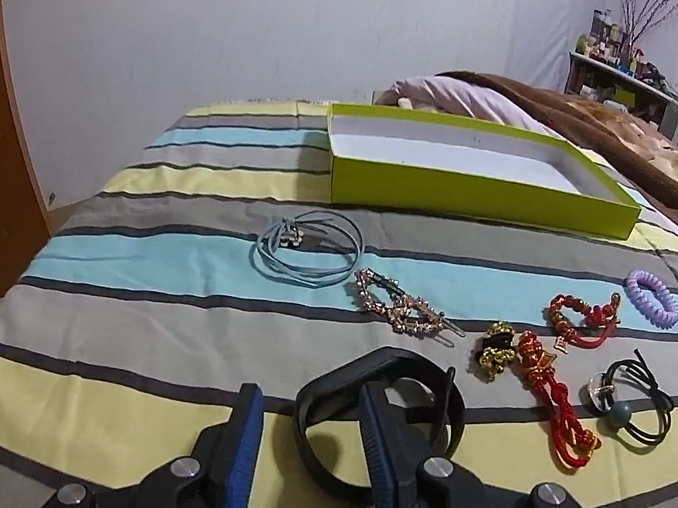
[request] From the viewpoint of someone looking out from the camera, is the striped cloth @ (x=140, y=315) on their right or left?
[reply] Left.
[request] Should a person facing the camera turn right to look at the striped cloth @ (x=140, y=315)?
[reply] Yes.
